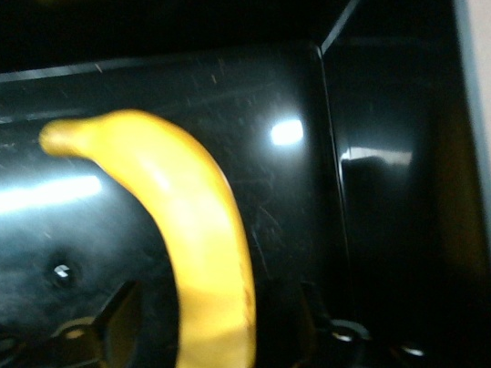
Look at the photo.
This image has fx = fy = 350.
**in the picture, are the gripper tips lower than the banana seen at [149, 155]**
yes

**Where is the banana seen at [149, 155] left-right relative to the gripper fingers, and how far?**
2.5 cm left

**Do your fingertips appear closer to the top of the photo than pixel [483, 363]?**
yes

